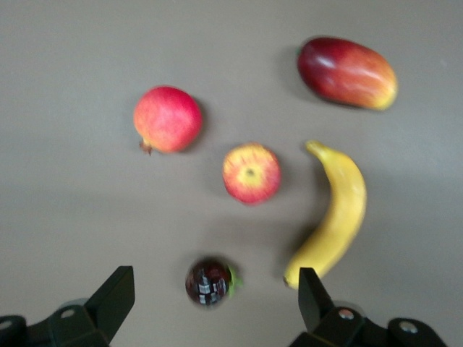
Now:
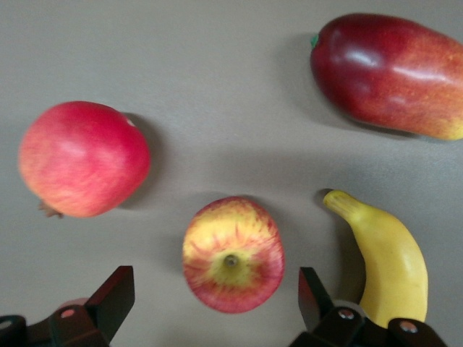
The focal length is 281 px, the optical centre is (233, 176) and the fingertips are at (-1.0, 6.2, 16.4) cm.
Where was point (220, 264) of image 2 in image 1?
[244, 173]
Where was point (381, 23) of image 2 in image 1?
[333, 42]
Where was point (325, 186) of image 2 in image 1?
[306, 138]
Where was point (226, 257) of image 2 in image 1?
[248, 170]
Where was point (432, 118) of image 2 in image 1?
[364, 95]
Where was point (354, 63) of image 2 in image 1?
[319, 64]
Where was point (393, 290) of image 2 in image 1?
[346, 198]
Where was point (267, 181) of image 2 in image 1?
[271, 135]
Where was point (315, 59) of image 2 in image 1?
[298, 62]
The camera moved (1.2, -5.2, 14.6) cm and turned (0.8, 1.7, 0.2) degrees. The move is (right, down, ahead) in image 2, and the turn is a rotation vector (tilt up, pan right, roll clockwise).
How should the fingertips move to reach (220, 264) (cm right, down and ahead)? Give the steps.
Match in image 1: (244, 173)
Lens distortion: small
Corrected for the turn = (244, 173) rotated by (-0.8, -1.7, -0.2) degrees = (236, 177)
Disparity in y = 177 - 264 = -87 px
Pixels from centre = 177 - 176 = 1 px
Depth = (focal length * move down - pixels from centre * move ahead) / disparity = (281 * (-5.2) - 1 * 14.6) / (-87) = (-1461.2 - 14.6) / (-87) = -1475.8 / (-87) = 17.0 cm
Right of the camera = (x - centre x) * depth / focal length = (220 - 233) * 17.0 / 281 = -0.8 cm
Down from the camera = (y - centre y) * depth / focal length = (264 - 176) * 17.0 / 281 = 5.3 cm
Offset = (right, down, depth) - fingertips = (-0.8, 5.3, 17.0) - (-1.0, 6.2, 16.4) = (0.2, -0.9, 0.6) cm
Is that point where the fingertips would close? maybe
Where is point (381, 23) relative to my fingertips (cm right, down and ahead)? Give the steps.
Match in image 1: (333, 42)
Lens distortion: small
Corrected for the turn = (333, 42) rotated by (-0.8, -1.7, -0.2) degrees = (323, 48)
Disparity in x = 323 - 381 = -58 px
Pixels from centre = 323 - 233 = 90 px
Depth = (focal length * move right - pixels from centre * move ahead) / disparity = (281 * 1.2 - 90 * 14.6) / (-58) = (337.2 - 1314) / (-58) = -976.8 / (-58) = 16.8 cm
Right of the camera ≈ 8.9 cm
Down from the camera ≈ -9.3 cm
Offset = (right, down, depth) - fingertips = (8.9, -9.3, 16.8) - (-1.0, 6.2, 16.4) = (9.9, -15.5, 0.4) cm
Is that point where the fingertips would close? no
